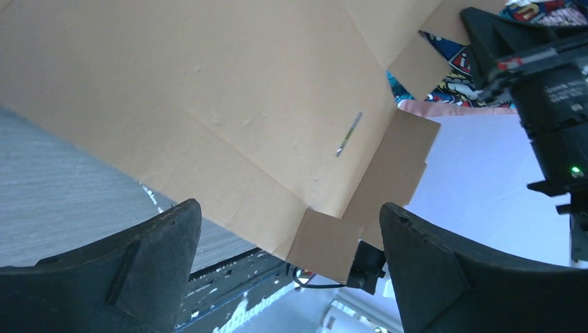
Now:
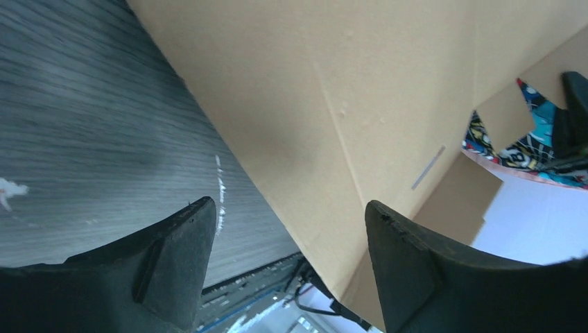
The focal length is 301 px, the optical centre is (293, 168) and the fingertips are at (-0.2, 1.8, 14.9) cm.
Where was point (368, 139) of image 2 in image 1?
[257, 132]
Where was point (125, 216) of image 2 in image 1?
[62, 227]
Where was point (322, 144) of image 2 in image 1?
[208, 149]
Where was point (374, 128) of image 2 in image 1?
[258, 123]
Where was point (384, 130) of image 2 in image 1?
[271, 120]
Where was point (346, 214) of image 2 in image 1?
[260, 192]
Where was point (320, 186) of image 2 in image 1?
[221, 177]
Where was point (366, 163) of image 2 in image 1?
[264, 150]
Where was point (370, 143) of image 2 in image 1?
[261, 134]
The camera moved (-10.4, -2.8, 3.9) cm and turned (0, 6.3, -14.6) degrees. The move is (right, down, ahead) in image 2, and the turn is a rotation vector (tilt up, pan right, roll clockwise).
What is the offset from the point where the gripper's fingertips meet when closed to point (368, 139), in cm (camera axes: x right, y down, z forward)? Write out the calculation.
Match in image 1: (257, 132)
Lens distortion: small
Corrected for the turn = (257, 132) rotated by (0, -6.3, 14.6) degrees = (234, 119)
Shift in x = 234 - 368 = -134 px
Pixels from centre = 234 - 293 = -59 px
Depth = (focal length * move right - pixels from centre * move ahead) / shift = (301 * (-10.4) - (-59) * 3.9) / (-134) = (-3130.4 - (-230.1)) / (-134) = -2900.3 / (-134) = 21.6 cm
Right of the camera = (x - centre x) * depth / focal length = (368 - 293) * 21.6 / 301 = 5.4 cm
Down from the camera = (y - centre y) * depth / focal length = (139 - 168) * 21.6 / 301 = -2.1 cm
From the fingertips = (right, down, depth) - fingertips = (5.4, -2.1, 21.6) - (-0.2, 1.8, 14.9) = (5.6, -3.9, 6.7) cm
If I closed now, would that point be between the fingertips? no
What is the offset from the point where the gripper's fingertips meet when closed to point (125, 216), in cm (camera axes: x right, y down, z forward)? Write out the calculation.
Match in image 1: (62, 227)
Lens distortion: small
Corrected for the turn = (62, 227) rotated by (0, -6.3, 14.6) degrees = (-4, 162)
Shift in x = -4 - 125 = -129 px
Pixels from centre = -4 - 293 = -297 px
Depth = (focal length * move right - pixels from centre * move ahead) / shift = (301 * (-10.4) - (-297) * 3.9) / (-129) = (-3130.4 - (-1158.3)) / (-129) = -1972.1 / (-129) = 15.3 cm
Right of the camera ≈ -8.7 cm
Down from the camera ≈ 2.4 cm
From the fingertips = (right, down, depth) - fingertips = (-8.7, 2.4, 15.3) - (-0.2, 1.8, 14.9) = (-8.5, 0.6, 0.4) cm
If I closed now, would that point be between the fingertips? no
